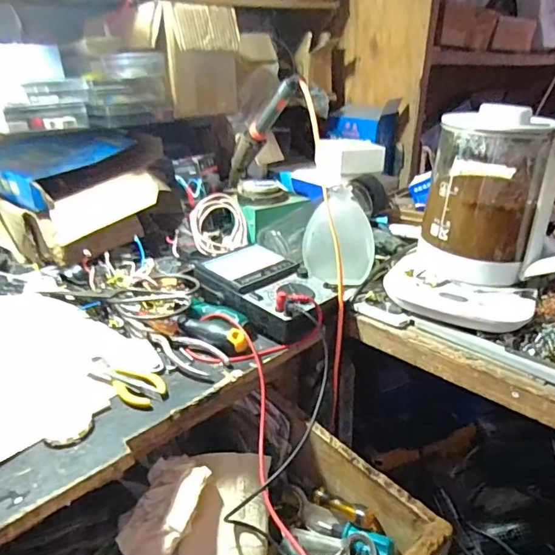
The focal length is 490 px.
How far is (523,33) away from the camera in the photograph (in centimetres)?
127.2

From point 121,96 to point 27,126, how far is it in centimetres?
13.0

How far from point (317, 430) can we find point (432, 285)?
0.218 metres

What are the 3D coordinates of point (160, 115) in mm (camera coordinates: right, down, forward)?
(-177, -246, 734)

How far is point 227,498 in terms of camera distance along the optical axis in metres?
0.485

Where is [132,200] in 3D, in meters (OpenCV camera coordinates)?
(-0.218, -0.117, 0.730)

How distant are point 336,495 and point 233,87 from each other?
629mm

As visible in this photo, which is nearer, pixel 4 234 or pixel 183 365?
pixel 183 365

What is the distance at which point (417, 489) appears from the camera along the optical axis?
82.4 centimetres

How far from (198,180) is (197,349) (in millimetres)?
311

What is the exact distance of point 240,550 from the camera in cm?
46.2

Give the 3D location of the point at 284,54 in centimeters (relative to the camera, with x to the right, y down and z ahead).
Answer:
(1.5, -47.0, 102.5)

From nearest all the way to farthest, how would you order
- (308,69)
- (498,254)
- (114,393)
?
(114,393) → (498,254) → (308,69)

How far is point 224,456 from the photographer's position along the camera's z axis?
500 millimetres

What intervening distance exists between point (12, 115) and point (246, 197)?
1.079 ft

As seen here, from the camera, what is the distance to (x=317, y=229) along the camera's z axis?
636 mm

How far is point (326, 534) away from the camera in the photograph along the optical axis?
1.736ft

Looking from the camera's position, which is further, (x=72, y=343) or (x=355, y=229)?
(x=355, y=229)

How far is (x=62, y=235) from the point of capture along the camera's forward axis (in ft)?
2.243

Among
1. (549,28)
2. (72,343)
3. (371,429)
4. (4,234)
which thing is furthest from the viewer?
(549,28)

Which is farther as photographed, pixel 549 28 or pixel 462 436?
pixel 549 28

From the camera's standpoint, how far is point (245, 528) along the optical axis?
1.571ft

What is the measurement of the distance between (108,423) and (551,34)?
5.319 feet
